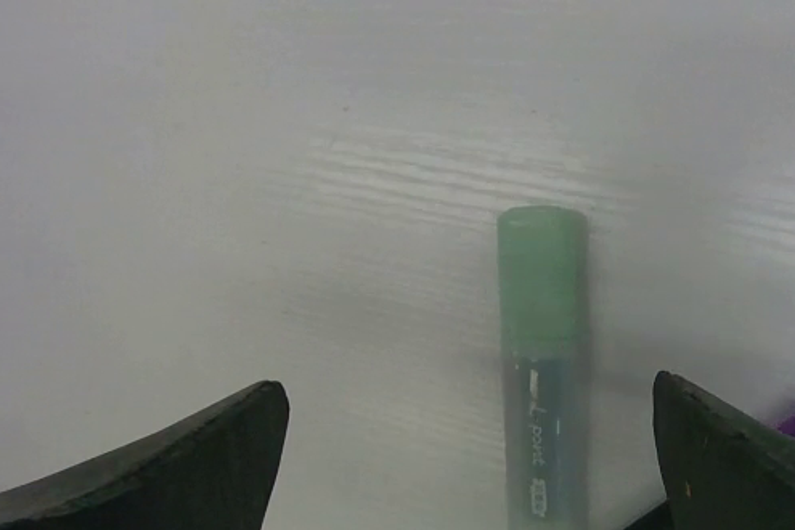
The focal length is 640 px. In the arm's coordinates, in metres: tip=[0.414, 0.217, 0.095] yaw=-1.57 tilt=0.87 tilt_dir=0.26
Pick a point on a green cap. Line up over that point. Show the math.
Green cap: at (540, 283)
Going straight down, the gripper lands at: (524, 363)
Error right in the picture ≈ 0.006 m
Error up in the picture ≈ 0.025 m
Picture right, in the arm's axes = (cos(yaw), sin(yaw)) = (cos(-1.57), sin(-1.57)) = (0.001, -1.000)
Picture up, in the arm's axes = (-sin(yaw), cos(yaw)) = (1.000, 0.001)
Move = error right × picture right + error up × picture up = 0.006 × (0.001, -1.000) + 0.025 × (1.000, 0.001) = (0.025, -0.006) m
New position = tip + move = (0.414, 0.217) + (0.025, -0.006) = (0.439, 0.211) m
Distance to move = √(0.025² + (-0.006)²) = 0.026 m
Lined up to begin with (within 0.02 m)? 0.026 ≥ 0.02, so no
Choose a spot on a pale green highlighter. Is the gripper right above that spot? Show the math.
Pale green highlighter: at (543, 450)
Going straight down, the gripper lands at: (524, 363)
Error right in the picture ≈ 0.005 m
Error up in the picture ≈ -0.029 m
Picture right, in the arm's axes = (cos(yaw), sin(yaw)) = (cos(-1.57), sin(-1.57)) = (0.001, -1.000)
Picture up, in the arm's axes = (-sin(yaw), cos(yaw)) = (1.000, 0.001)
Move = error right × picture right + error up × picture up = 0.005 × (0.001, -1.000) + (-0.029) × (1.000, 0.001) = (-0.029, -0.005) m
New position = tip + move = (0.414, 0.217) + (-0.029, -0.005) = (0.385, 0.212) m
Distance to move = √((-0.029)² + (-0.005)²) = 0.029 m
Lined up (within 0.02 m)? 0.029 ≥ 0.02, so no
